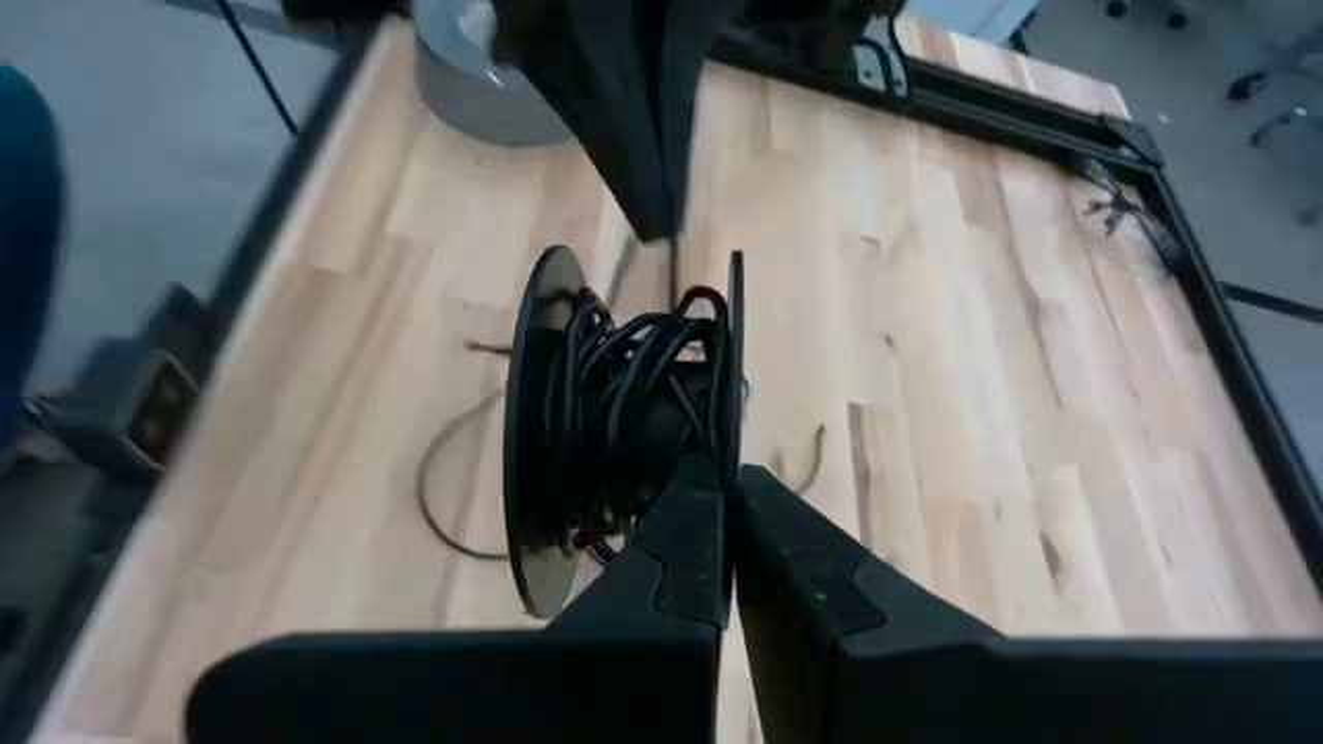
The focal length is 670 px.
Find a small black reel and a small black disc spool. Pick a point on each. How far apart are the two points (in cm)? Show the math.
Small black reel: pixel (623, 391), depth ≈ 12.2 cm
Small black disc spool: pixel (540, 530), depth ≈ 11.6 cm
Offset across the image ≈ 2.8 cm
Depth offset = 12.2 − 11.6 = 0.6 cm
Straight-line distance = √(offset across the image² + depth offset²) = √(2.8² + 0.6²) = 2.9 cm
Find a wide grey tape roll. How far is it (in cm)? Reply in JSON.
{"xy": [484, 100], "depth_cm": 44.3}
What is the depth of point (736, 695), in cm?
32.8
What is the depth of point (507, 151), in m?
0.472
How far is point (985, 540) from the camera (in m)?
0.413
